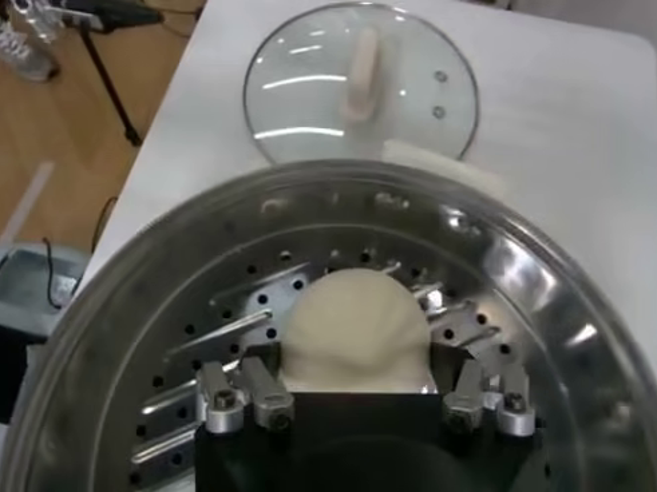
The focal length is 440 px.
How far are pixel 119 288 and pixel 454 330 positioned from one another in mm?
197

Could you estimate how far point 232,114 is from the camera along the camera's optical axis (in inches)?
20.47

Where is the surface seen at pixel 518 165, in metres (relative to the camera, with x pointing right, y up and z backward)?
(0.221, 0.094, -0.505)

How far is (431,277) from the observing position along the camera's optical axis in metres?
0.289

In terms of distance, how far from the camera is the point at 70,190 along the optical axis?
1303 mm

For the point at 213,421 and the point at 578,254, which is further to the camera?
the point at 578,254

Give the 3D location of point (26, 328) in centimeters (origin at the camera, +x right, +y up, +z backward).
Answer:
(-61.4, -16.7, -89.0)

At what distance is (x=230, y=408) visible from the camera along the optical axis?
0.144 m

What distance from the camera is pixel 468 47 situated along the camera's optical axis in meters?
0.562

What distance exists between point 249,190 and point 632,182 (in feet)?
1.565

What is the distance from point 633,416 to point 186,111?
19.96 inches

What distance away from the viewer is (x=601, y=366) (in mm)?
212

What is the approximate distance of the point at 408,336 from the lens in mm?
224

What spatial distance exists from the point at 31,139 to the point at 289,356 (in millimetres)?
1500

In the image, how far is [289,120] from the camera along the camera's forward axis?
0.511 m

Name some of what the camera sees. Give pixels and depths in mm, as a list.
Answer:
- baozi (352,330): 222 mm

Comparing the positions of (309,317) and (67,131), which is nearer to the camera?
(309,317)
